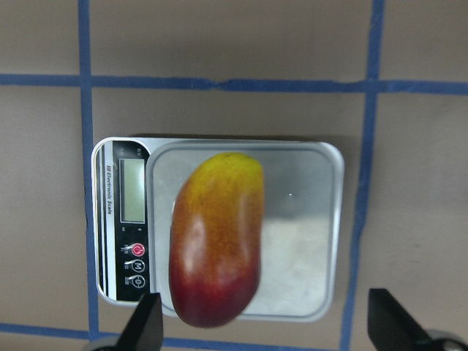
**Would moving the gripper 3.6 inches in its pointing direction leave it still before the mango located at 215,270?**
No.

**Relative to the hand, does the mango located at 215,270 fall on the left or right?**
Left.

